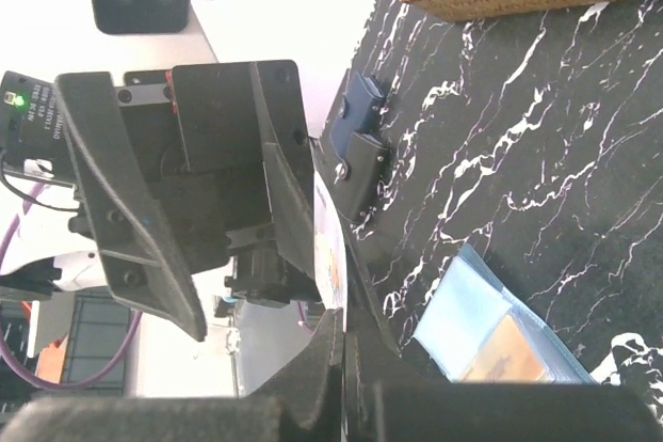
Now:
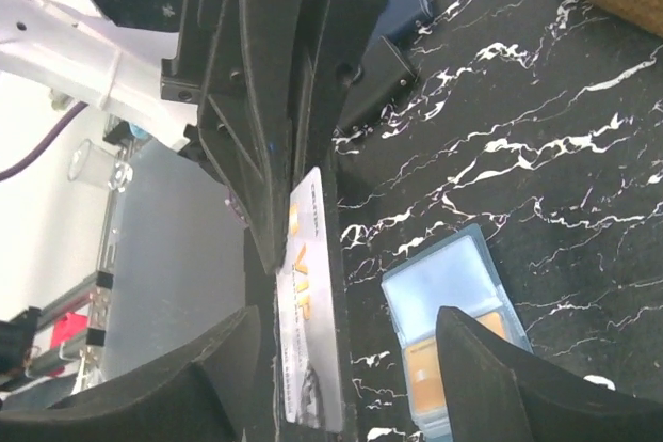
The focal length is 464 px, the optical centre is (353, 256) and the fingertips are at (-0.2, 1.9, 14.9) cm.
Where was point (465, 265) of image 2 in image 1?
[466, 284]
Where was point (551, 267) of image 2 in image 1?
[542, 249]
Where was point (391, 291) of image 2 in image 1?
[423, 339]
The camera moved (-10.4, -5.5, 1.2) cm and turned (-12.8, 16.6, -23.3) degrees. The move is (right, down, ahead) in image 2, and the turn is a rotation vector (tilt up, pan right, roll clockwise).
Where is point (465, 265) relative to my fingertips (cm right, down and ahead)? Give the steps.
Same point in image 1: (466, 284)
Lens distortion: small
Without the rotation = (466, 284) rotated by (12.8, -16.6, 23.3) degrees = (334, 197)
Shift in x = 334 - 465 = -131 px
Pixels from centre = 334 - 353 = -19 px
Depth = (focal length * move right - pixels from centre * move ahead) / shift = (464 * (-10.4) - (-19) * 1.2) / (-131) = (-4825.6 - (-22.8)) / (-131) = -4802.8 / (-131) = 36.7 cm
Right of the camera = (x - centre x) * depth / focal length = (465 - 353) * 36.7 / 464 = 8.9 cm
Down from the camera = (y - centre y) * depth / focal length = (265 - 256) * 36.7 / 464 = 0.7 cm
From the fingertips = (right, down, depth) - fingertips = (8.9, 0.7, 36.7) - (-0.2, 1.9, 14.9) = (9.1, -1.2, 21.8) cm
Would the fingertips close on that exact spot? no
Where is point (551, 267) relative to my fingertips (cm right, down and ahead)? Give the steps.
Same point in image 1: (542, 249)
Lens distortion: small
Without the rotation = (542, 249) rotated by (12.8, -16.6, 23.3) degrees = (411, 195)
Shift in x = 411 - 551 = -140 px
Pixels from centre = 411 - 353 = 58 px
Depth = (focal length * move right - pixels from centre * move ahead) / shift = (464 * (-10.4) - 58 * 1.2) / (-140) = (-4825.6 - 69.6) / (-140) = -4895.2 / (-140) = 35.0 cm
Right of the camera = (x - centre x) * depth / focal length = (551 - 353) * 35.0 / 464 = 14.9 cm
Down from the camera = (y - centre y) * depth / focal length = (267 - 256) * 35.0 / 464 = 0.8 cm
From the fingertips = (right, down, depth) - fingertips = (14.9, 0.8, 35.0) - (-0.2, 1.9, 14.9) = (15.1, -1.1, 20.1) cm
Would the fingertips close on that exact spot? no
